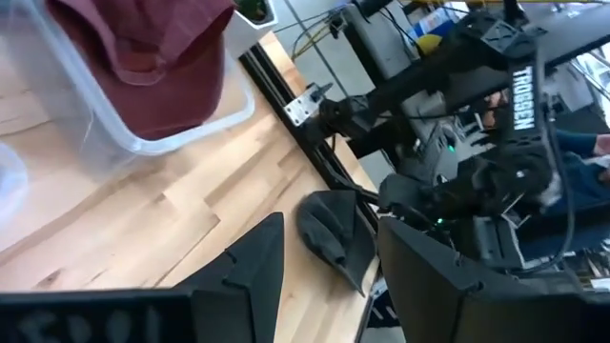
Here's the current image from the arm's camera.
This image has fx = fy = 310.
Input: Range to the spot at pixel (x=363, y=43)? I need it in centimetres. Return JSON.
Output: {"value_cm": 91.4}
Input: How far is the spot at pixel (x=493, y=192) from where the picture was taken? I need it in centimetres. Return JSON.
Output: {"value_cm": 38.4}
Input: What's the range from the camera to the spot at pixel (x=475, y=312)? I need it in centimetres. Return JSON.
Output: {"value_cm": 5.6}
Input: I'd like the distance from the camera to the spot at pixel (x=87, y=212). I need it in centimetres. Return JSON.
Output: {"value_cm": 36.5}
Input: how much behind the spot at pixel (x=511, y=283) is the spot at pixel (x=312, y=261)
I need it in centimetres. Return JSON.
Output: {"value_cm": 55.6}
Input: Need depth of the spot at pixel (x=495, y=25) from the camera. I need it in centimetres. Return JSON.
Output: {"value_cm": 45.9}
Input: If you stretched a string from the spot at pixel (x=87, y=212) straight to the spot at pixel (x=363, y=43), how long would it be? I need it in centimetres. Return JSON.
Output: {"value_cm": 82.2}
